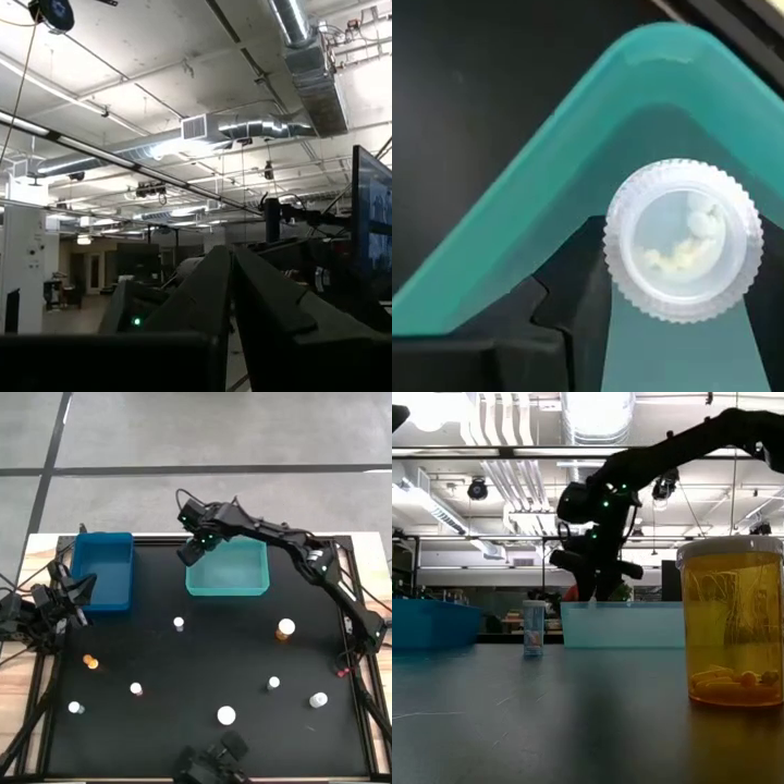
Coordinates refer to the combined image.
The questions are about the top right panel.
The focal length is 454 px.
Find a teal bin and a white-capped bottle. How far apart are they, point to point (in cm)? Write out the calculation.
Teal bin: at (658, 81), depth: about 15.8 cm
White-capped bottle: at (683, 239), depth: about 9.6 cm
Gap across the image: about 4.5 cm
Depth gap = 15.8 - 9.6 = 6.2 cm
Straight-line distance = sqrt(gap across the image^2 + depth gap^2) = sqrt(4.5^2 + 6.2^2) = 7.7 cm
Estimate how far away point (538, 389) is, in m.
0.049
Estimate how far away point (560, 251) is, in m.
0.086
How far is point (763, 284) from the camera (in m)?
0.087
